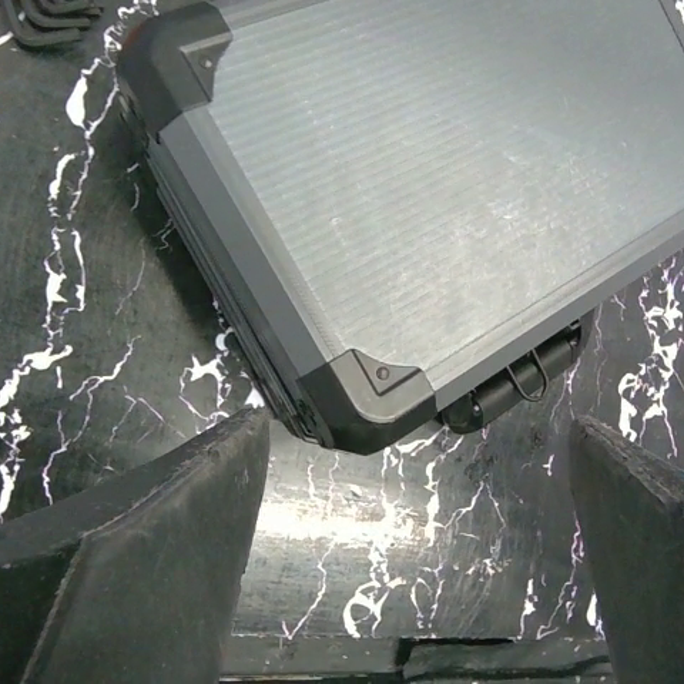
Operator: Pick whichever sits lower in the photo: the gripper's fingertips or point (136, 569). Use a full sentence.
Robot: In the photo, point (136, 569) appears lower than the gripper's fingertips.
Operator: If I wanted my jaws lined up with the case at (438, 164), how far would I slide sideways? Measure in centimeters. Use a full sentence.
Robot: The sideways correction needed to align the end effector with the case is 0.9 cm right.
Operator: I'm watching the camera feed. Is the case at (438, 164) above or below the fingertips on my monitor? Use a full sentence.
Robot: In the 2D image, the case at (438, 164) is above the fingertips.
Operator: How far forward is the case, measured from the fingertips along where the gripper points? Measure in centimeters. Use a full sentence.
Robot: Depth-wise, along the approach, the case lies in front of the fingers by 17.8 cm.
